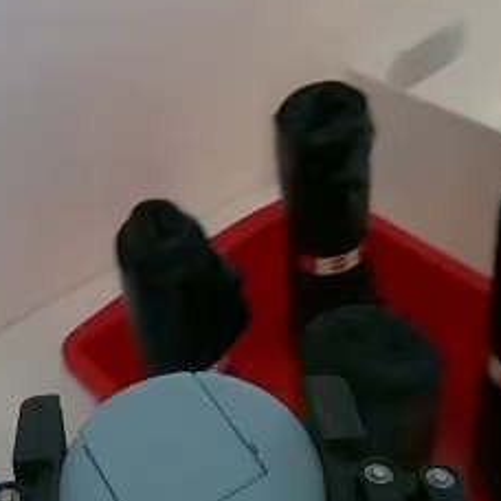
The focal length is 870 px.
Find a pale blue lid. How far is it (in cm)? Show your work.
Pixel: (183, 488)
Edge pixels: (61, 500), (322, 481)
Size in the image = √((322 − 61)² + (500 − 481)²) = 262 px
True size ≈ 5.0 cm
Depth = focal length × true size ÷ size in the image = 870 × 5.0 ÷ 262 = 16.6 cm
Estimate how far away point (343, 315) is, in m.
0.274
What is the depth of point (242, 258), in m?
0.460
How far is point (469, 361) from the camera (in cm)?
42.5
